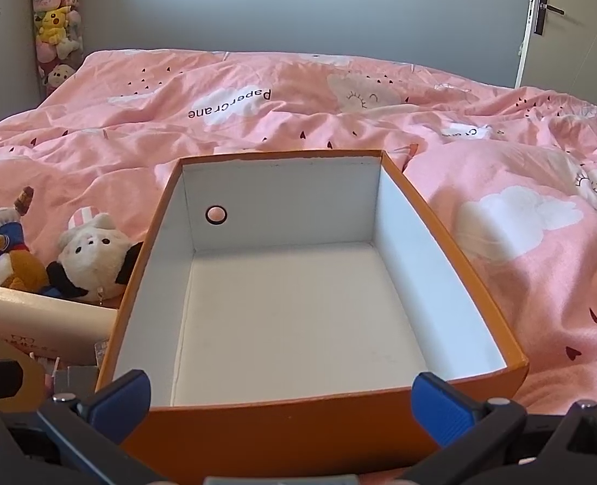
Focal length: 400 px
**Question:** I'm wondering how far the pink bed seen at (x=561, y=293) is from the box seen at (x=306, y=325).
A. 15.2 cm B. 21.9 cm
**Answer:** B.

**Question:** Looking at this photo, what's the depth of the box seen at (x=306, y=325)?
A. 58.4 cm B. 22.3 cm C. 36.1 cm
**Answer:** C.

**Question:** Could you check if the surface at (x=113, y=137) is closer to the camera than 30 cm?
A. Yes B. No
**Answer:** B.

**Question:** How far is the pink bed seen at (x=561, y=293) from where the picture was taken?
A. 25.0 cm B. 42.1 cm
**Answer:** A.

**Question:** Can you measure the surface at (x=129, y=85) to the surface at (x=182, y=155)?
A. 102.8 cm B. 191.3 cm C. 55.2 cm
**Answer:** C.

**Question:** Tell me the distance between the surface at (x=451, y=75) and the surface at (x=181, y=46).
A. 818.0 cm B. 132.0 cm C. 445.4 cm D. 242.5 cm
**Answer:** B.

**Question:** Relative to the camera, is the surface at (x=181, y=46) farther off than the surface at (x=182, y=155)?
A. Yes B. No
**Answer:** A.

